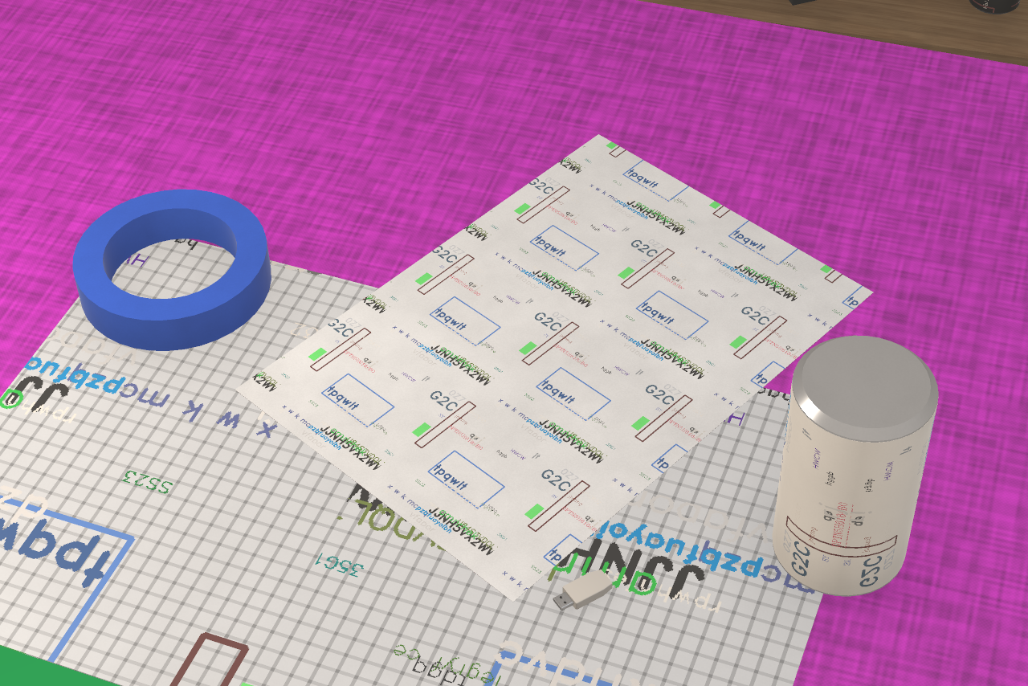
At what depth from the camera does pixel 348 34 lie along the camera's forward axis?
4.099ft

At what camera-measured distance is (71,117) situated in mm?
1193

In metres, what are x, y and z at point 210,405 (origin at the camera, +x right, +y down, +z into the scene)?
(-0.165, 0.034, 1.015)

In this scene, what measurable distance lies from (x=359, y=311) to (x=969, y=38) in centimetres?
151.9

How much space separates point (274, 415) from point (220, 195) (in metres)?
0.16

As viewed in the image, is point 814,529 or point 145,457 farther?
point 145,457

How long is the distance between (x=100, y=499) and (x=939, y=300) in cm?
47.6

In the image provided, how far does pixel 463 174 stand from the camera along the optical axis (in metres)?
1.15

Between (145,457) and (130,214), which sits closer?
(145,457)

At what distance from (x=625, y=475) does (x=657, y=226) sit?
0.20 m

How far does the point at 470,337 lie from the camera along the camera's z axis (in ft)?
3.43

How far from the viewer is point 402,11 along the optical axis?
4.156 ft

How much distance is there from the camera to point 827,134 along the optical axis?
3.830ft

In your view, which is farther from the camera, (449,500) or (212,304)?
(212,304)

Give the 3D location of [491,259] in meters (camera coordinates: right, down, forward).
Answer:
(-0.013, -0.048, 1.091)

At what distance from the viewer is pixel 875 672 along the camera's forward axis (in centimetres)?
88.7

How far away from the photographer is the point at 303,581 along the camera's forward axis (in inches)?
36.60

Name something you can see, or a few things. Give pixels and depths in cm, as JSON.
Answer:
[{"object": "can", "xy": [852, 463], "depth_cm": 84.4}, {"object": "plug", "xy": [584, 590], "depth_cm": 91.6}]
